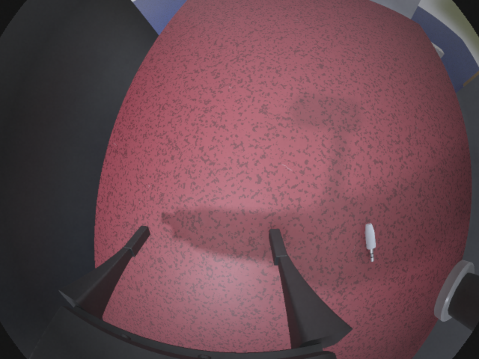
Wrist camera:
- the point at (321,135) compared to the point at (307,9), nearer: The point at (321,135).
- depth to the plug located at (370,239): 4.3 in.
- range to the point at (266,128): 5.8 in.
- range to the point at (220,106): 6.3 in.
- the point at (256,28) camera range: 6.6 in.
